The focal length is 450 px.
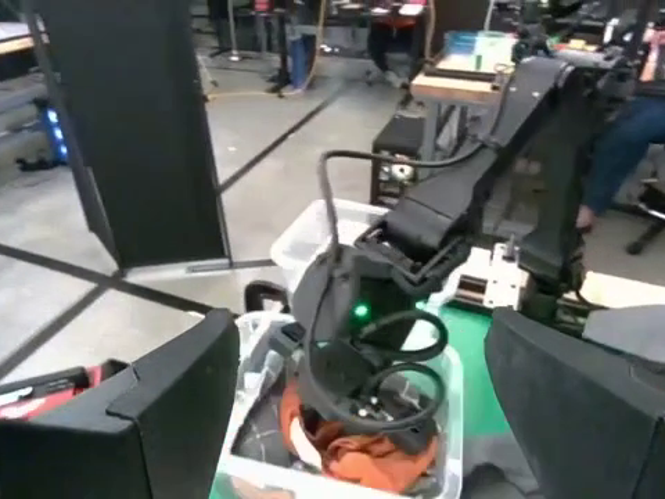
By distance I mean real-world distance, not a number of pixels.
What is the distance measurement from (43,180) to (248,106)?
5.868ft

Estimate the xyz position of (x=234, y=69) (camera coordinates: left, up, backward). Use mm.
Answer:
(1037, 1897, -4717)

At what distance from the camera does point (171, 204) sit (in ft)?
6.211

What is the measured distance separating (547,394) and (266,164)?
309.3cm

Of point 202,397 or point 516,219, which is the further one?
point 516,219

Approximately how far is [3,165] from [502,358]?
152.54 inches

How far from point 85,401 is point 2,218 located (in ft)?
10.506

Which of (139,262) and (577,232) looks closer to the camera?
(577,232)

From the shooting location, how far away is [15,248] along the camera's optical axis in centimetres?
234.3

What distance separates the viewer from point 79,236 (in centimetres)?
241.8

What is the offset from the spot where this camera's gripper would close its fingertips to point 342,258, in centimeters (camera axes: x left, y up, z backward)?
(-0.1, 1.3, -24.4)

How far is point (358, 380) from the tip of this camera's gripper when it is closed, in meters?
0.276

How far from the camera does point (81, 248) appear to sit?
232.9 centimetres

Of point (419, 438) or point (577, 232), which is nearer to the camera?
point (419, 438)

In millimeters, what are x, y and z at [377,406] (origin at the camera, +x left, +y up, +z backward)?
(-39, -137, -390)

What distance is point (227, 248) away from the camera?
2086mm

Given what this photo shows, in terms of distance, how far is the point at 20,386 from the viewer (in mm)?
1125

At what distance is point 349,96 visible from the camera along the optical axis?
418.2 cm

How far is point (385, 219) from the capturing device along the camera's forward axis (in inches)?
15.95

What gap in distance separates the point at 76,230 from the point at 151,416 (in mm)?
2799

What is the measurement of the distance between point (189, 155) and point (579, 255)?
1512 mm

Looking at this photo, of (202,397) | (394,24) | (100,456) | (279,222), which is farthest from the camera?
(394,24)

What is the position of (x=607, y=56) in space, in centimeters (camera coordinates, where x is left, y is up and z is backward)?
(-28.5, 20.0, -47.0)

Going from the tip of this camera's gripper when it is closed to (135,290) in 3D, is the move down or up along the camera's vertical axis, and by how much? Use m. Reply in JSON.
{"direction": "down", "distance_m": 0.170}

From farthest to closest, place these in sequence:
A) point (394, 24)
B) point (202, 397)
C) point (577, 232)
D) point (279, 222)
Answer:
point (394, 24) > point (279, 222) > point (577, 232) > point (202, 397)

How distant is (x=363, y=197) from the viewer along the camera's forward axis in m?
2.655

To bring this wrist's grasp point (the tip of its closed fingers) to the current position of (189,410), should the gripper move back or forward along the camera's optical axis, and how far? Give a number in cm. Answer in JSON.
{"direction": "back", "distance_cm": 3.6}
